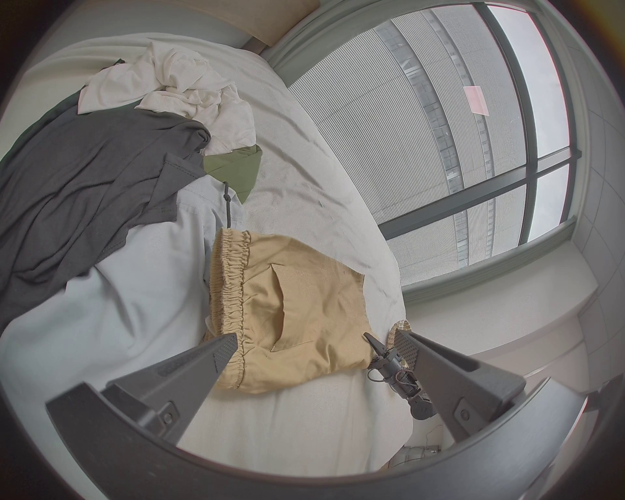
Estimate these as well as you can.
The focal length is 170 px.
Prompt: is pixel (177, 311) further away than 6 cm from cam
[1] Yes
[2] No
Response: 1

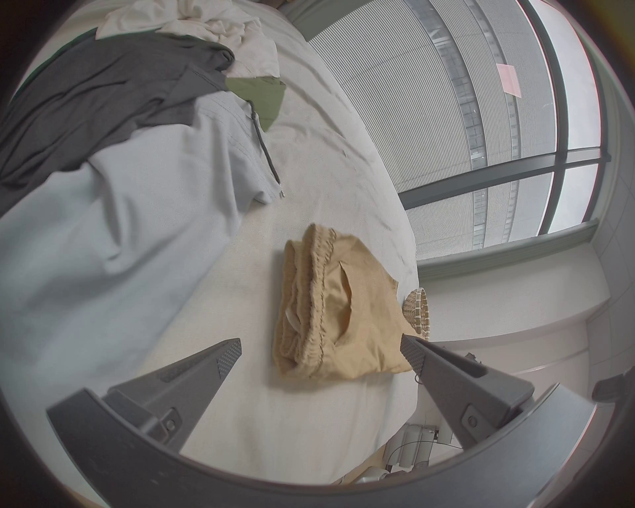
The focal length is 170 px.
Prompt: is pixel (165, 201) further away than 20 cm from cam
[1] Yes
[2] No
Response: 2

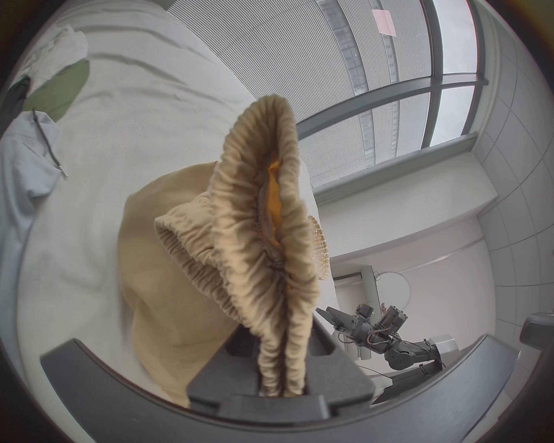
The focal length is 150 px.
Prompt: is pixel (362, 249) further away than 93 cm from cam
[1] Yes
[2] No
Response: 1

